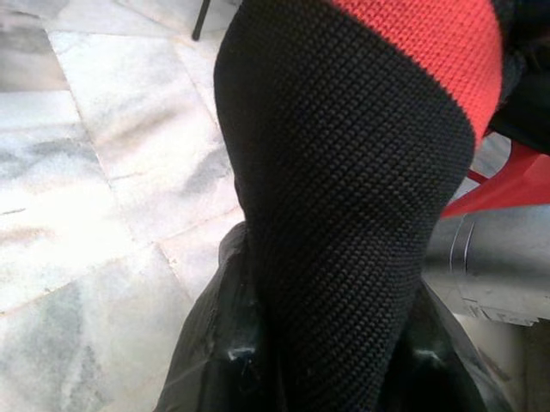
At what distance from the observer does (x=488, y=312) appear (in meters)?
0.293

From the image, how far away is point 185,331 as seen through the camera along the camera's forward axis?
6.5 centimetres

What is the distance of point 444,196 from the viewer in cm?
6.0

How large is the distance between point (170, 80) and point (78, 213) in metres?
0.472

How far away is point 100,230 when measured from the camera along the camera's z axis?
78.1 cm

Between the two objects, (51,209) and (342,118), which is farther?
(51,209)

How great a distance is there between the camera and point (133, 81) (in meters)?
0.979

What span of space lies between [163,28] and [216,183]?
1.914 ft

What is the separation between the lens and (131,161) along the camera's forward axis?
87.2 centimetres

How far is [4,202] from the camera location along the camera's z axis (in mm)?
750

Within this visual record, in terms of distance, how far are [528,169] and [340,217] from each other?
69.8 cm

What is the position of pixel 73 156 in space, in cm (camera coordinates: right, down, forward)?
(-49.5, -12.9, 83.7)

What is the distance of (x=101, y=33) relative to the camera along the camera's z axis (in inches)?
40.26

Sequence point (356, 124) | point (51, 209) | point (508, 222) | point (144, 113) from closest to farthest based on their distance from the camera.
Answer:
point (356, 124) → point (508, 222) → point (51, 209) → point (144, 113)

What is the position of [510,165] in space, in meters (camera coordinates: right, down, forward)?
(0.427, -0.082, 0.635)

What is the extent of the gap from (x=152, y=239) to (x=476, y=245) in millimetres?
688

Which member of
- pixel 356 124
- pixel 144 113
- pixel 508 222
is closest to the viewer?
pixel 356 124

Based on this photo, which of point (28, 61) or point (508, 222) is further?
point (28, 61)

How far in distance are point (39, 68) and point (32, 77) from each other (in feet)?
0.121

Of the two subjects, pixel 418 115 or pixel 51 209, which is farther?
pixel 51 209

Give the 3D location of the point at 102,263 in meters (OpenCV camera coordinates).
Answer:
(-0.380, 0.118, 0.754)

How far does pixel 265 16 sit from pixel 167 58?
1129mm

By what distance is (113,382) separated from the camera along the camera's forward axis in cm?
67.6
